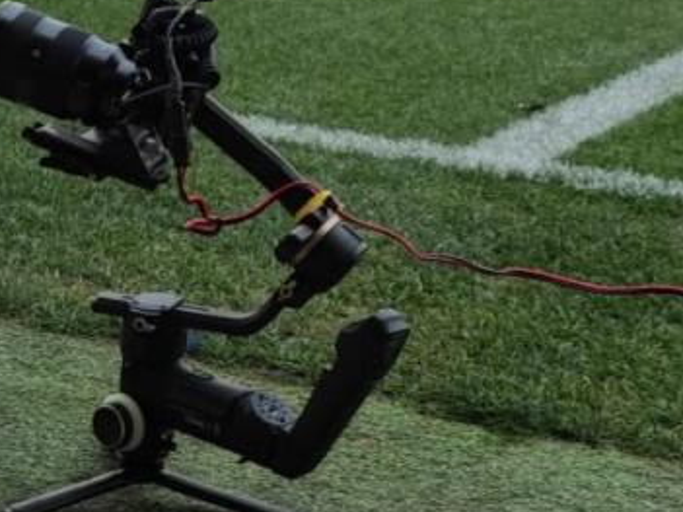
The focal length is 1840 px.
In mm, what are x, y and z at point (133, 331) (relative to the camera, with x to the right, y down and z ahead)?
(-309, 113, 2724)

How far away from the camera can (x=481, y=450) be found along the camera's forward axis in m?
3.07

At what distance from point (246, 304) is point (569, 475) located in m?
0.93

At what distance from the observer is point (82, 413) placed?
10.1 ft

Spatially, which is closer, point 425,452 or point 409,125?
point 425,452

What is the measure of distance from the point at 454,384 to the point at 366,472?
38cm

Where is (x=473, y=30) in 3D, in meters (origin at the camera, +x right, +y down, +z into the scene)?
(0.47, -0.80, 6.58)

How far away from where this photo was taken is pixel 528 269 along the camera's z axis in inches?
153

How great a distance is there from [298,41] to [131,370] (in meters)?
3.56

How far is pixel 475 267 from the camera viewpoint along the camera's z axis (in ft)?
11.7

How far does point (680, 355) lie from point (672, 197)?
1.10 metres

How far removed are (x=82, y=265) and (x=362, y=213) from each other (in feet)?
2.53

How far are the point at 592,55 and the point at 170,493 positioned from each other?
3.76m

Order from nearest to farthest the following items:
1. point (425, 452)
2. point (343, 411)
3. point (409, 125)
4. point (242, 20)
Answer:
point (343, 411)
point (425, 452)
point (409, 125)
point (242, 20)

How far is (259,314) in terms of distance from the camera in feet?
8.43

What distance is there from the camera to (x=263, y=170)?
8.07ft

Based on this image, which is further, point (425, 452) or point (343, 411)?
point (425, 452)

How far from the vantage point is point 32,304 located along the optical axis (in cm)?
352

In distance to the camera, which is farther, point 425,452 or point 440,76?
point 440,76

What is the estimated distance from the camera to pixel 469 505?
2856 millimetres

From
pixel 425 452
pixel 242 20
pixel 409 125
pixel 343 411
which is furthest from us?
pixel 242 20

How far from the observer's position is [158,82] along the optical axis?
2.40 meters

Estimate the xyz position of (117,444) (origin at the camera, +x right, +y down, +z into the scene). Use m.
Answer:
(-0.34, 0.29, 2.79)
